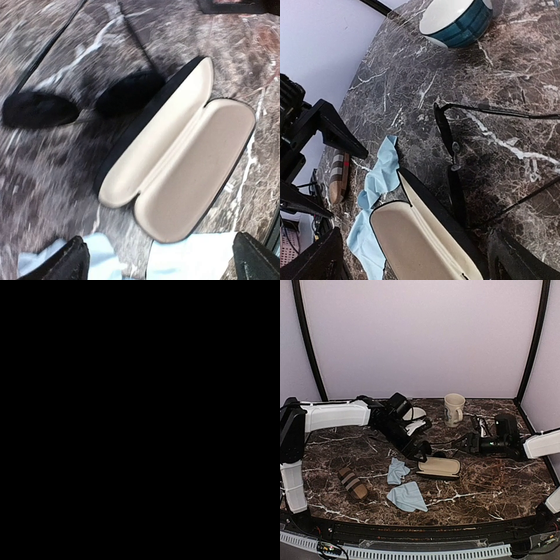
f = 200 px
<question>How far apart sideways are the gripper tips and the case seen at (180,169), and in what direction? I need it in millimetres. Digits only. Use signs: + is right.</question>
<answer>19</answer>
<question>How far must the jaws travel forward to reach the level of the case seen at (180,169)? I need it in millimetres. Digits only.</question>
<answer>100</answer>
